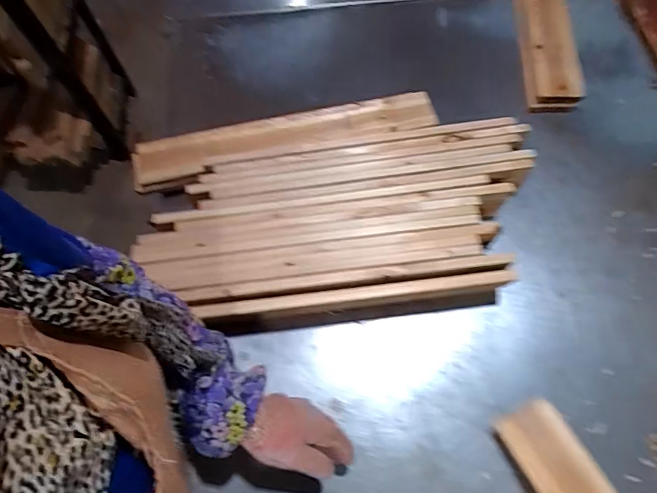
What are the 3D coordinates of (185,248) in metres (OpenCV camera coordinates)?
(-0.201, 0.003, 0.638)

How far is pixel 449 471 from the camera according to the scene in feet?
1.955

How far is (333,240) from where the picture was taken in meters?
0.646

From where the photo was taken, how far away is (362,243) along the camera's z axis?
2.113ft

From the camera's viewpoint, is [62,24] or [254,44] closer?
[254,44]

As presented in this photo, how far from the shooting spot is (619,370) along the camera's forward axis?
64.5 cm

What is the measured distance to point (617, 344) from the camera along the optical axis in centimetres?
65.8

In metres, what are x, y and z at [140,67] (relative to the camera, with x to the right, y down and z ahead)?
(-0.664, -0.631, 1.600)

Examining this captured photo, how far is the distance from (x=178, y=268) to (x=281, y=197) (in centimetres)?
17.8

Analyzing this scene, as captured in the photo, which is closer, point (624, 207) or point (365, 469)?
point (365, 469)

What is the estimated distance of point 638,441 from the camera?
1.999 ft

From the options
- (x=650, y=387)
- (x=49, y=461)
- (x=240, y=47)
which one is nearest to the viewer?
(x=49, y=461)

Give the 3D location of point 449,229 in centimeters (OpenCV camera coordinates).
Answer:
(17.3, -2.5, 64.8)

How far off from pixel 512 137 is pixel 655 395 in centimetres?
41.7

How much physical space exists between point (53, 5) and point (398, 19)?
3.274ft

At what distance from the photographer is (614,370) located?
64.6 cm

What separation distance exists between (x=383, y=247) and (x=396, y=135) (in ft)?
0.652

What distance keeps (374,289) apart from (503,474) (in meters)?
0.294

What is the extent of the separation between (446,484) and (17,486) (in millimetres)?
520

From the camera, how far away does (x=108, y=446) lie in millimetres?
273

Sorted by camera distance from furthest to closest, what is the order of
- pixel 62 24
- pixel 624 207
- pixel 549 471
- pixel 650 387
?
pixel 62 24
pixel 624 207
pixel 650 387
pixel 549 471

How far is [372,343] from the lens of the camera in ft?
2.220
